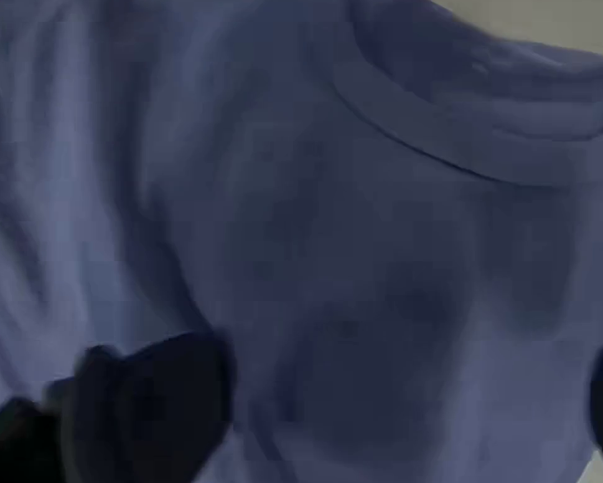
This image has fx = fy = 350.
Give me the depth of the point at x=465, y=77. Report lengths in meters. 0.113m.
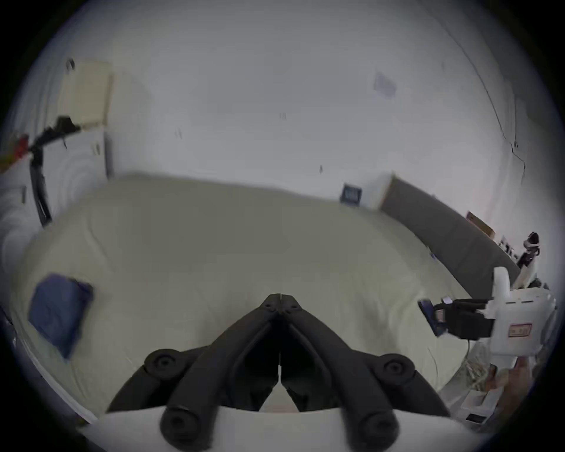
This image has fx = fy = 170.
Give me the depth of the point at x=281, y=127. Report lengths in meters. 0.915m.
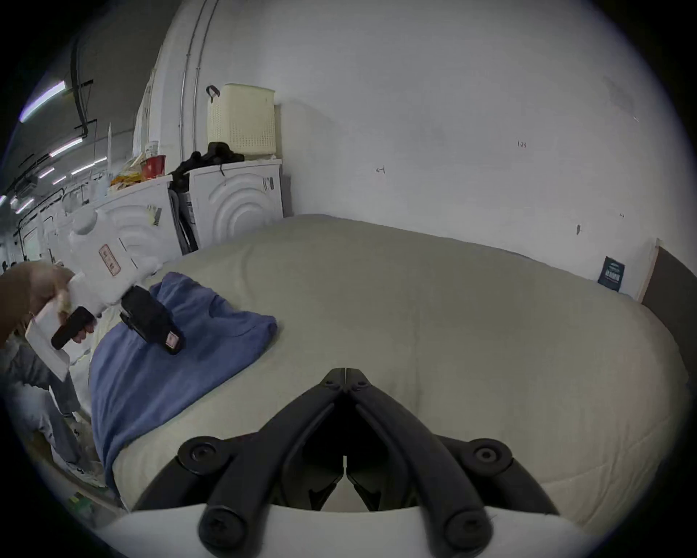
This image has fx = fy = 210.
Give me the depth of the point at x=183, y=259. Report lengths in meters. 0.605m.
